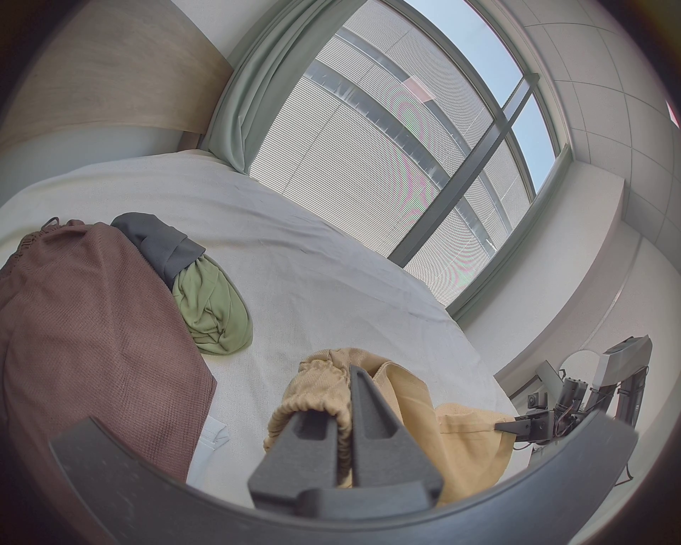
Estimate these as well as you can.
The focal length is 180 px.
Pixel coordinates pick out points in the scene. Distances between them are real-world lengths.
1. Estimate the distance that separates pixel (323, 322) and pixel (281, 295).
9.8 centimetres.
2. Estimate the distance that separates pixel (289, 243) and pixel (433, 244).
130.9 centimetres.
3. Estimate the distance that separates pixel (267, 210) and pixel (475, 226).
172.2 centimetres.
